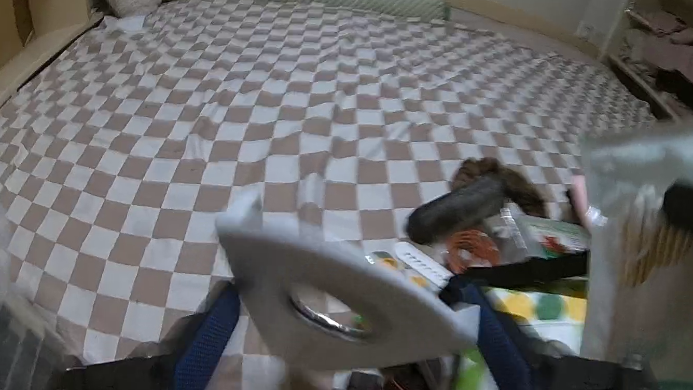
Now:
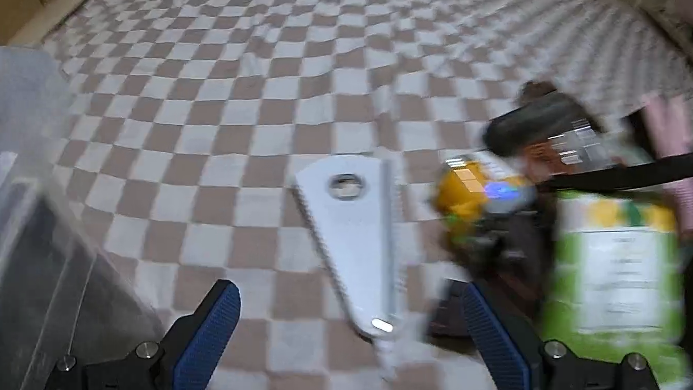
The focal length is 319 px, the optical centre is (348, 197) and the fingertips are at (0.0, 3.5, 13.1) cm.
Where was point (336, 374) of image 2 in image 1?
out of view
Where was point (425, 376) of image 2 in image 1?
out of view
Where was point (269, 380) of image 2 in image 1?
out of view
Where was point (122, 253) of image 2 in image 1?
[74, 320]
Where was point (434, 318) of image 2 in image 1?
out of view
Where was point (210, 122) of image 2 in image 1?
[153, 204]
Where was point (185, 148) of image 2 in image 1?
[131, 228]
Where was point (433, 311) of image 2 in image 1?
out of view
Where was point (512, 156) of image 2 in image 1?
[435, 243]
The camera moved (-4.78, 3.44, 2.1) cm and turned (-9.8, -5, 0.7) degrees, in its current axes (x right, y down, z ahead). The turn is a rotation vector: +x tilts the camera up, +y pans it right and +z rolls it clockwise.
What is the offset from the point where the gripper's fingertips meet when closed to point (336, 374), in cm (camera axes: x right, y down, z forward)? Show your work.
In image 1: out of view, so can't triangulate
Depth by eye ≈ 19.0 cm
Right of the camera ≈ -0.8 cm
Down from the camera ≈ 11.8 cm
From the fingertips = (right, down, depth) - fingertips = (-0.8, 11.8, 19.0) - (0.0, 3.5, 13.1) = (-0.8, 8.3, 5.9) cm
Would the fingertips close on that exact spot? no
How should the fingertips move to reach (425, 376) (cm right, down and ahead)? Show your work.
In image 1: out of view, so can't triangulate
Depth by eye ≈ 19.0 cm
Right of the camera ≈ 5.3 cm
Down from the camera ≈ 12.3 cm
From the fingertips = (right, down, depth) - fingertips = (5.3, 12.3, 19.0) - (0.0, 3.5, 13.1) = (5.3, 8.8, 5.9) cm
Would the fingertips close on that exact spot? no
